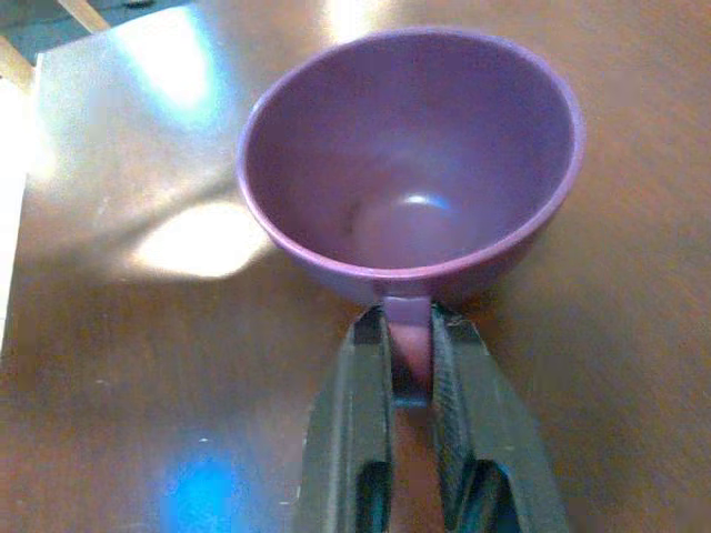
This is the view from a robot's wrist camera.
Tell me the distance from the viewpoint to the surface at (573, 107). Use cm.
11.0 cm
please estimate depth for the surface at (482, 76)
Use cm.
13.6 cm
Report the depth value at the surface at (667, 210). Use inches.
7.1 in
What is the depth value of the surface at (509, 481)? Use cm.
6.2 cm
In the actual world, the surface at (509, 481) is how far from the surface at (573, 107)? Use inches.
3.5 in
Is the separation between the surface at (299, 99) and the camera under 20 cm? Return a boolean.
true
